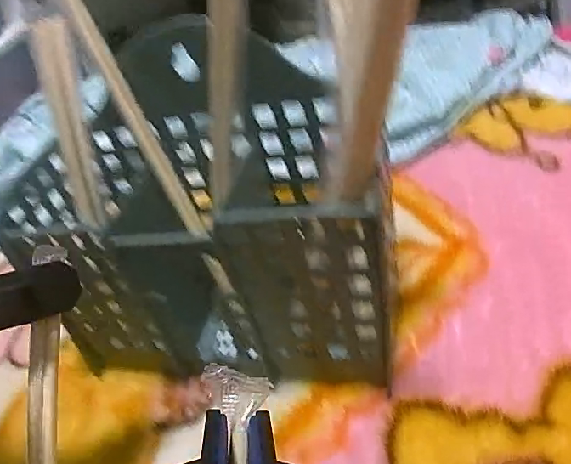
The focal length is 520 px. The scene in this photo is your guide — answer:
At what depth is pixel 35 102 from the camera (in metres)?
0.636

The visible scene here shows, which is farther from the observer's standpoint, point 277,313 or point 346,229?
point 277,313

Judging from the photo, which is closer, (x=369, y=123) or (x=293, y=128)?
(x=369, y=123)

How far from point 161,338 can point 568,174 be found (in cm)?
28.9

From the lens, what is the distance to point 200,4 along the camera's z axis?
99.3 centimetres

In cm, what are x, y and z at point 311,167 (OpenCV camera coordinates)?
(1.2, -3.1, 24.8)

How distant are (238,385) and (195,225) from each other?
8.3cm

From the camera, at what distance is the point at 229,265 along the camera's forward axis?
7.91 inches

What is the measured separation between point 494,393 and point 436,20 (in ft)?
3.244

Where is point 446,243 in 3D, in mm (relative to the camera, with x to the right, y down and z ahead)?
(96, 5, 303)

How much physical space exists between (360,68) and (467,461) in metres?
0.163

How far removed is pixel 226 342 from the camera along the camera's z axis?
10.04 inches

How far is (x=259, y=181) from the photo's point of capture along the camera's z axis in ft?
0.783

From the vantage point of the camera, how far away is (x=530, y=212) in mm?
307

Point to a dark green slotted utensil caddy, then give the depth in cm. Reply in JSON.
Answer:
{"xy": [300, 294], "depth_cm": 20.6}

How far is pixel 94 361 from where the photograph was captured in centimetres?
27.5

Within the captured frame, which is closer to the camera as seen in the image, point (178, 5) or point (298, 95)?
point (298, 95)

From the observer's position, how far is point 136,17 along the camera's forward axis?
40.11 inches
